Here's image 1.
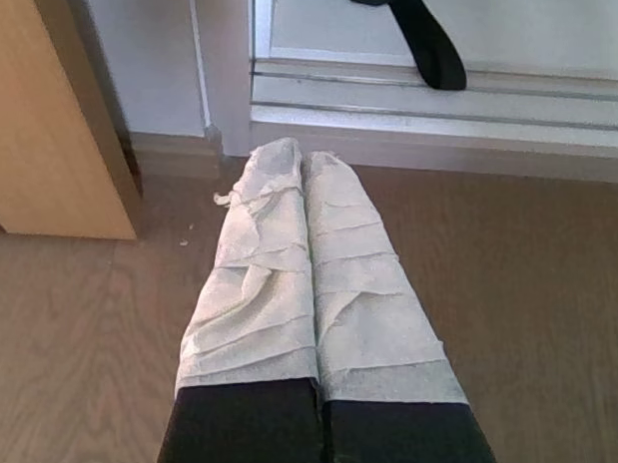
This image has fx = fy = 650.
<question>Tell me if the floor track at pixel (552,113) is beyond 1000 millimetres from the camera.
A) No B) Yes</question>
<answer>A) No</answer>
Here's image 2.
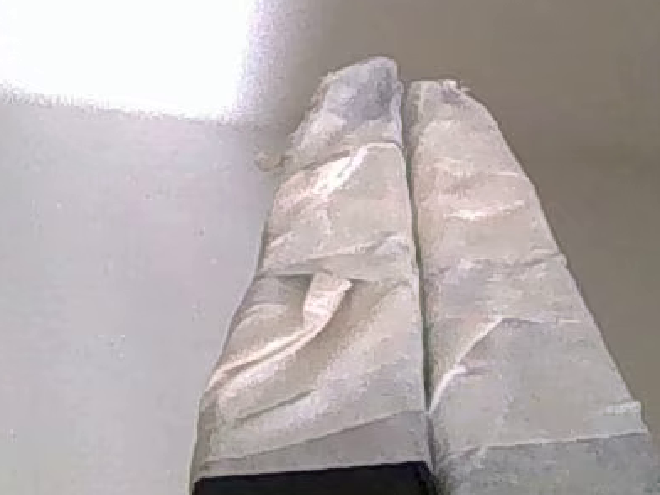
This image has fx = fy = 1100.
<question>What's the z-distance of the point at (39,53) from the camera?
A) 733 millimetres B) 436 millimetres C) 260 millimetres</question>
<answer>A) 733 millimetres</answer>
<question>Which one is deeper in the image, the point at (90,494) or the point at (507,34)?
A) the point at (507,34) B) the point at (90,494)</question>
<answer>A) the point at (507,34)</answer>
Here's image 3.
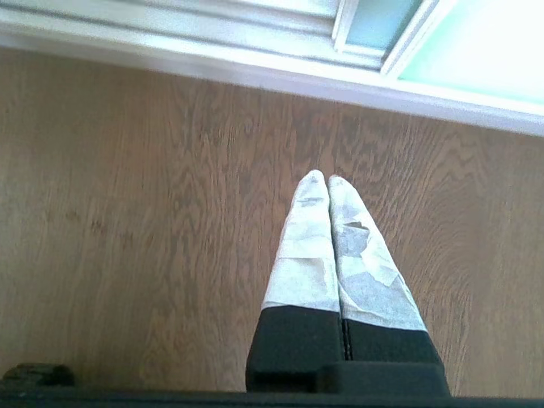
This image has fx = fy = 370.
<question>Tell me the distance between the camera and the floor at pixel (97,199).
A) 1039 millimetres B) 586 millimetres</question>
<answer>B) 586 millimetres</answer>
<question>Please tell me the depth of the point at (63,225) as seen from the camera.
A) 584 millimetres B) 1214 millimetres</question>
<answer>A) 584 millimetres</answer>
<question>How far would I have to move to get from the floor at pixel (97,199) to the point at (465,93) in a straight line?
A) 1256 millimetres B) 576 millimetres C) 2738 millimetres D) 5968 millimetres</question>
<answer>B) 576 millimetres</answer>
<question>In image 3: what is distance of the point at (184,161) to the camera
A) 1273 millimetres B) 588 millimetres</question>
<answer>B) 588 millimetres</answer>
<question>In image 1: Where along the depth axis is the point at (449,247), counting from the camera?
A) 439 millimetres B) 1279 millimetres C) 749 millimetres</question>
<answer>C) 749 millimetres</answer>
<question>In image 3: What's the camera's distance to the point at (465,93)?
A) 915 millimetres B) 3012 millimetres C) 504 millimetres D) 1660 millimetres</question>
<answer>C) 504 millimetres</answer>
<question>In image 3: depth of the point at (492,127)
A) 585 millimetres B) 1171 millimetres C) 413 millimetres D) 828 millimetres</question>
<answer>A) 585 millimetres</answer>
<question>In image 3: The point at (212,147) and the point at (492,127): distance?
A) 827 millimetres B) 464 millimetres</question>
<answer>B) 464 millimetres</answer>
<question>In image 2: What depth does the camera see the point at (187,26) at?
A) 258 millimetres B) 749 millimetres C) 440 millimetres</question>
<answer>B) 749 millimetres</answer>
